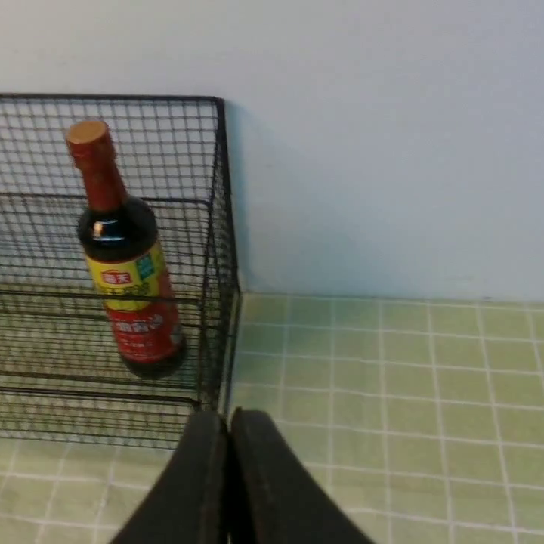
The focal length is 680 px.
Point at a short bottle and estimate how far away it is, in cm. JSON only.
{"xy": [118, 221], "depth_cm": 52.1}
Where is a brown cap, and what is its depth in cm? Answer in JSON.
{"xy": [88, 134], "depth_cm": 48.2}
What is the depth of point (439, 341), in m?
0.681
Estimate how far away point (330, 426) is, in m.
0.626
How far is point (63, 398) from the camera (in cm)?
68.3
